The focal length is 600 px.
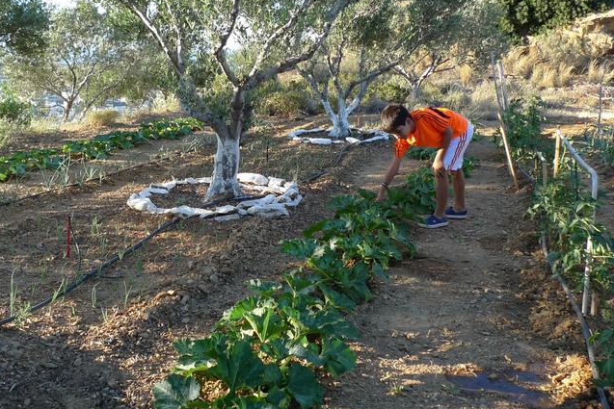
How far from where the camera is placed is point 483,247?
6.53 m

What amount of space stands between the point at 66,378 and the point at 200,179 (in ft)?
17.4

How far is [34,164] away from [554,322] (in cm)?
797

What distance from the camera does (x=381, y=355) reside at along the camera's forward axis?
13.6 ft

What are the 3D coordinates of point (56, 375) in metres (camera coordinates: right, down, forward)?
(-1.52, 1.04, 3.58)

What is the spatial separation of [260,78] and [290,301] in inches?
157

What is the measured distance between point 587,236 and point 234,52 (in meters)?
5.86

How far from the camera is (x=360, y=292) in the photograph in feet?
15.6

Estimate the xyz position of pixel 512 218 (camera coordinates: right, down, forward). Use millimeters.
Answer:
(2495, 167, 7591)

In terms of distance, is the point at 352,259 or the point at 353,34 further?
the point at 353,34

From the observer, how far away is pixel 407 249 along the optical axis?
6.01 metres

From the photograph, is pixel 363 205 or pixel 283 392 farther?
pixel 363 205

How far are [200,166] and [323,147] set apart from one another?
3.19 meters

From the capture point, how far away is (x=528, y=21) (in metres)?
24.4

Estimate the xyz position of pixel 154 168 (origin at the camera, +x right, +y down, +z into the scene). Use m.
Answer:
(-2.63, -0.61, 10.15)

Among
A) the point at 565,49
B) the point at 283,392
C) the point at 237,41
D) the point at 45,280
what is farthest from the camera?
the point at 565,49

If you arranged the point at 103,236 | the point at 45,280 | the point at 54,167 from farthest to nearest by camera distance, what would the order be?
the point at 54,167
the point at 103,236
the point at 45,280

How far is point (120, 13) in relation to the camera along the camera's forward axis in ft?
26.8

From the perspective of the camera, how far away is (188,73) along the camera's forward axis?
7721 millimetres

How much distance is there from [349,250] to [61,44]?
17603 millimetres

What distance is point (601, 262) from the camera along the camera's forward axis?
455cm

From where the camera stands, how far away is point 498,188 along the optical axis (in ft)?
30.6

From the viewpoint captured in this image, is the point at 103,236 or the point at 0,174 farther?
the point at 0,174
